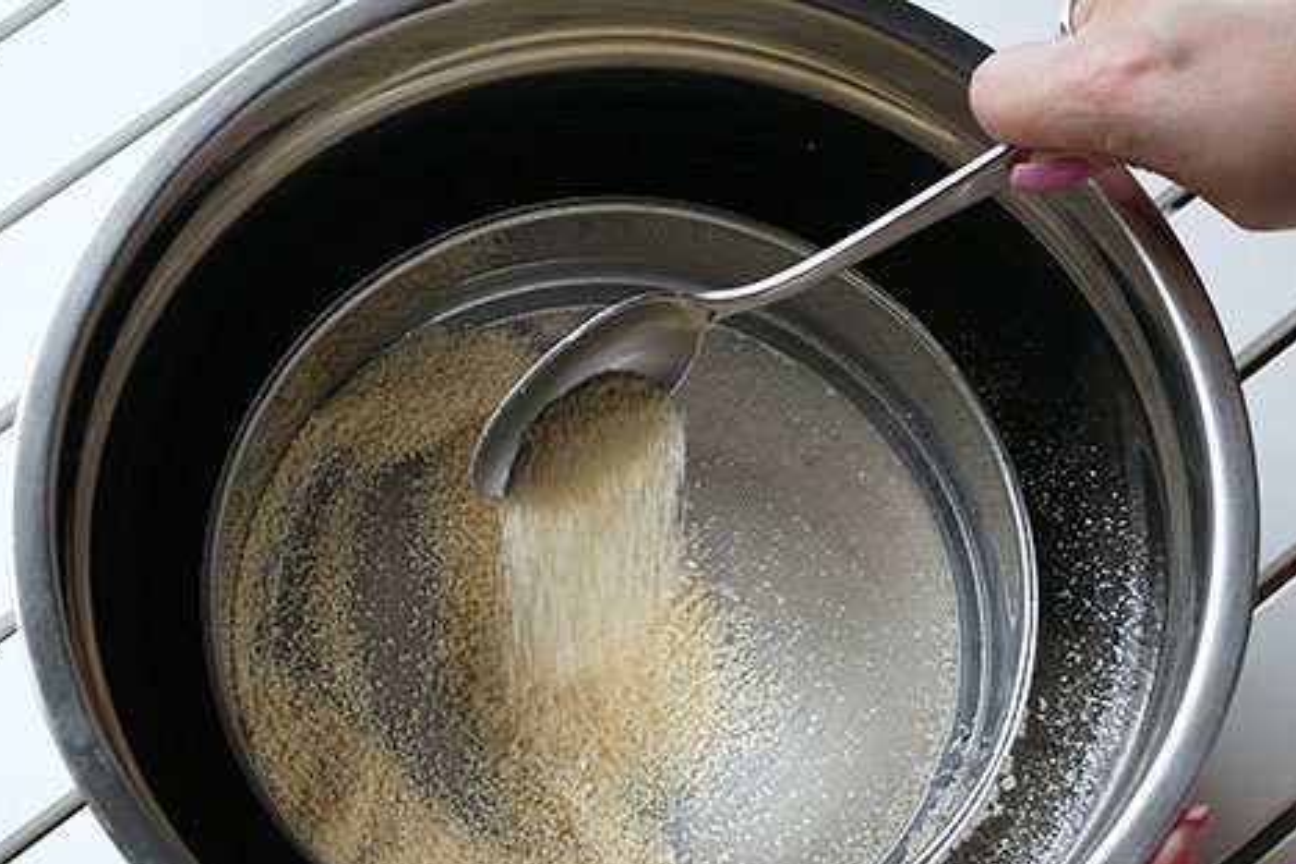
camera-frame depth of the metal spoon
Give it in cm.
53.7 cm

